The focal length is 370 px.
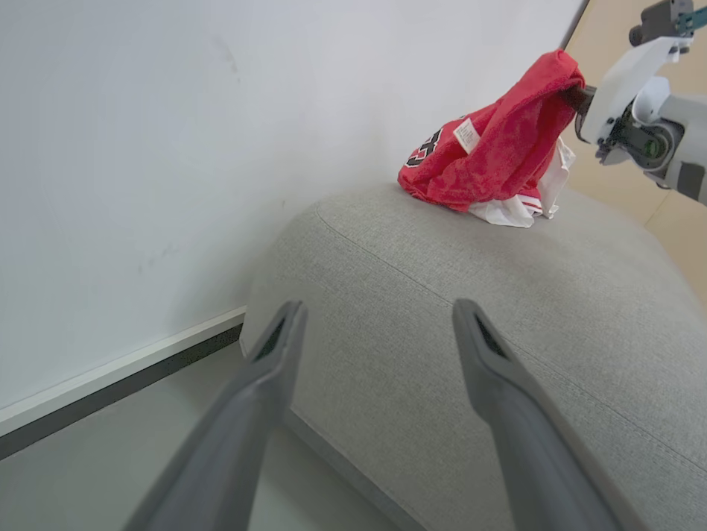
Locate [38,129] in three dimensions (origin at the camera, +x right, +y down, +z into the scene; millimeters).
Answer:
(-240, -104, 280)

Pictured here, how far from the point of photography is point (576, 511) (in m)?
0.05

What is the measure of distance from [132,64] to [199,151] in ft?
0.34

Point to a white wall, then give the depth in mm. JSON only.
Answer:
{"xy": [79, 147], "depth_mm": 309}

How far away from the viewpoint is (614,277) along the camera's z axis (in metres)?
0.41

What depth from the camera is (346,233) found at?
1.242 ft

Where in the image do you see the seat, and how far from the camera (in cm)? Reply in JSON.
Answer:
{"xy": [568, 306], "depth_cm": 33.6}

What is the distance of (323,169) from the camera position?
0.59 meters

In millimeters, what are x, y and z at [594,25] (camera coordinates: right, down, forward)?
(867, -868, 1269)

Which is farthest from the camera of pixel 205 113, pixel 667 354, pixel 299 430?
pixel 299 430

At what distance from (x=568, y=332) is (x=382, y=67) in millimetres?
479

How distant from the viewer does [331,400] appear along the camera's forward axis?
0.39 meters

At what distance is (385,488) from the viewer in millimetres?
378

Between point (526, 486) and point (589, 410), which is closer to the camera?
point (526, 486)

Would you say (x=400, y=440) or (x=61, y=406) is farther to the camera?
(x=61, y=406)

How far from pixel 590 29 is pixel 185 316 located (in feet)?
5.34

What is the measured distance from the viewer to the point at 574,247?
0.44 meters

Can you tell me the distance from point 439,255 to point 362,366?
0.13 metres

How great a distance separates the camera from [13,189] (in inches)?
11.28
